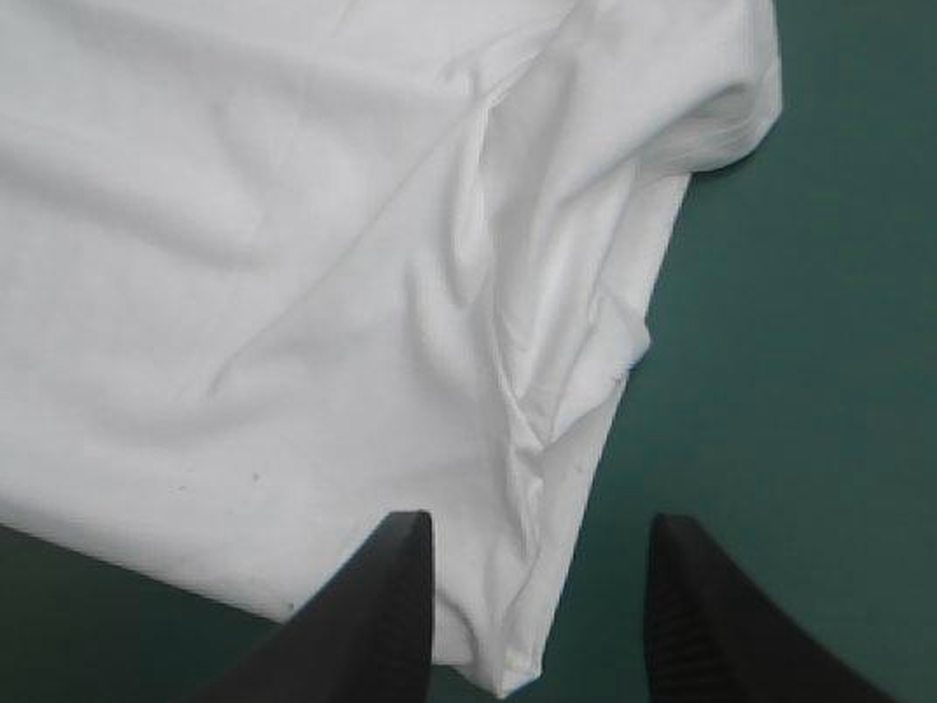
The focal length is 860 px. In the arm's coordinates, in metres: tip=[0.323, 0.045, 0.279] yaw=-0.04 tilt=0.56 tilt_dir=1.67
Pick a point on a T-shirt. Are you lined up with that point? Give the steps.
T-shirt: pixel (319, 240)
Spot straight below the gripper: (573, 541)
Error right in the image ≈ -0.102 m
Error up in the image ≈ 0.114 m
Image right, in the arm's axes = (cos(yaw), sin(yaw)) = (cos(-0.04), sin(-0.04)) = (0.999, -0.040)
Image up, in the arm's axes = (-sin(yaw), cos(yaw)) = (0.040, 0.999)
Move = error right × image right + error up × image up = -0.102 × (0.999, -0.040) + 0.114 × (0.040, 0.999) = (-0.097, 0.118) m
Goal = tip + move = (0.323, 0.045) + (-0.097, 0.118) = (0.226, 0.163) m
Distance to move = √((-0.097)² + 0.118²) = 0.153 m
Lined up (within 0.02 m)? 0.153 ≥ 0.02, so no
